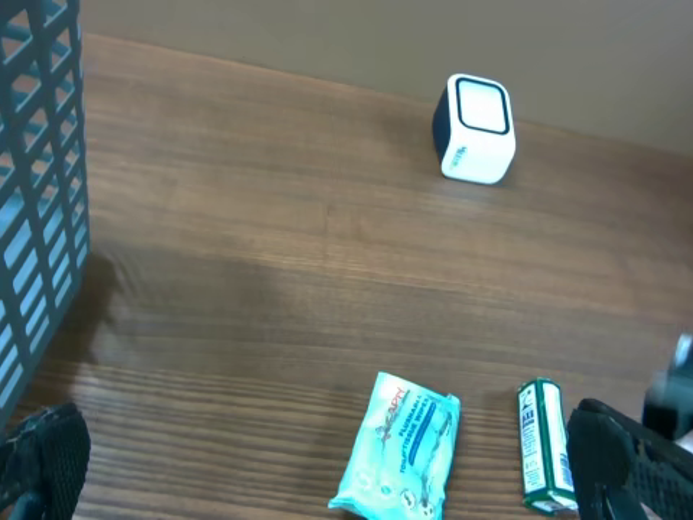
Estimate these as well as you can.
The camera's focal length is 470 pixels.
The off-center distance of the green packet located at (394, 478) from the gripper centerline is four centimetres to the right.
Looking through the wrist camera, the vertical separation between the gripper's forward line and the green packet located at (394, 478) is twenty centimetres down.
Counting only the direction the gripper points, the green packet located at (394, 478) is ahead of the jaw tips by fifteen centimetres.
